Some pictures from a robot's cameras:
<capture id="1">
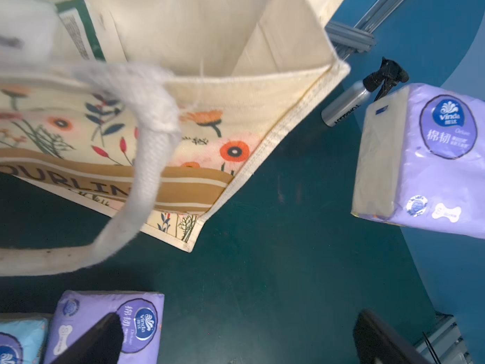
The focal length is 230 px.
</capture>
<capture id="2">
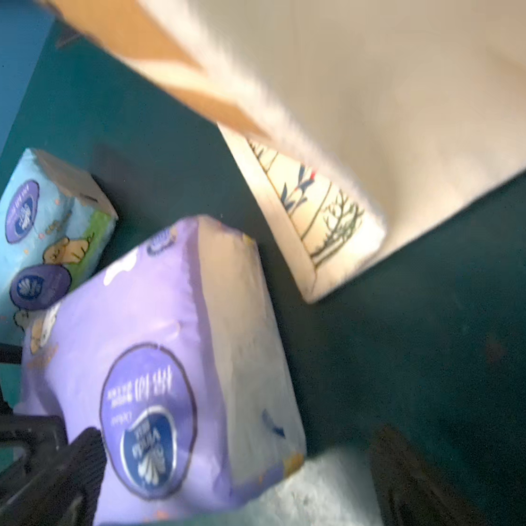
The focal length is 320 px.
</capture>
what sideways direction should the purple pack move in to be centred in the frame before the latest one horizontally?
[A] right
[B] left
[B]
